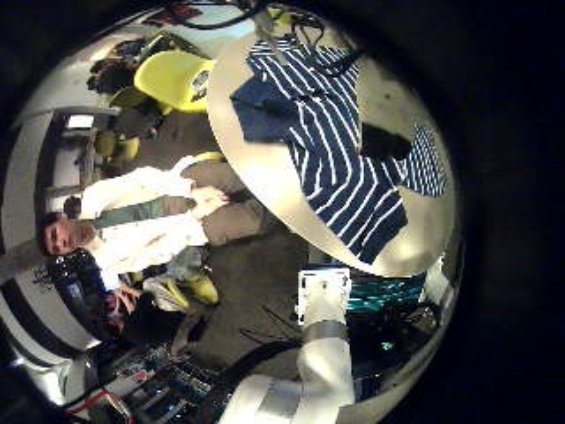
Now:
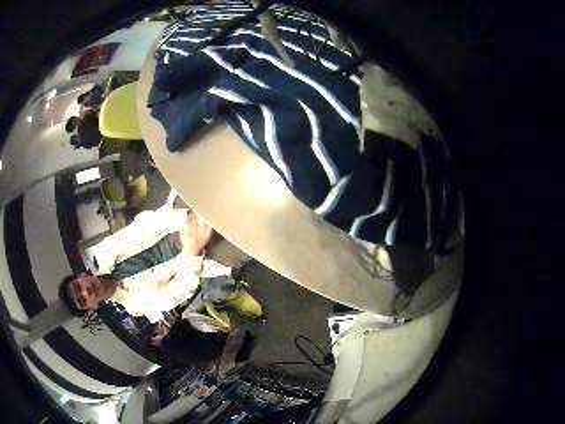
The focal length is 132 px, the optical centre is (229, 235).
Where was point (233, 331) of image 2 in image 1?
[191, 312]
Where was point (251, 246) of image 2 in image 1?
[274, 207]
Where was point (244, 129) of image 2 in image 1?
[296, 155]
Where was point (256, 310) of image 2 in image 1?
[213, 296]
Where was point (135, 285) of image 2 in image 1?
[114, 237]
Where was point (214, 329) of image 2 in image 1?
[173, 307]
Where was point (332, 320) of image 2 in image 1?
[302, 274]
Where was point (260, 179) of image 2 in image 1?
[291, 177]
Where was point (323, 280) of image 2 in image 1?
[307, 230]
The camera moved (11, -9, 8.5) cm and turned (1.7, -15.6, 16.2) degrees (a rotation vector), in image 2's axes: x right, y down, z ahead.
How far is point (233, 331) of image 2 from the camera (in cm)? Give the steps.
Same point in image 1: (191, 312)
Lens distortion: too large to triangulate
Depth ≈ 98.2 cm
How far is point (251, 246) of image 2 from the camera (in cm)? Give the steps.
Same point in image 1: (274, 207)
Lens distortion: small
With the camera's turn undone = (274, 207) rotated by (-1.7, 15.6, -16.2) degrees = (307, 189)
Shift in y = 189 - 246 = -57 px
Pixels from centre = 189 - 235 = -46 px
Depth = (focal length · move down - pixels from centre · move ahead) / shift = (132 · (-9) - (-46) · 8.5) / (-57) = (-1188 - (-391)) / (-57) = -797 / (-57) = 14.0 cm
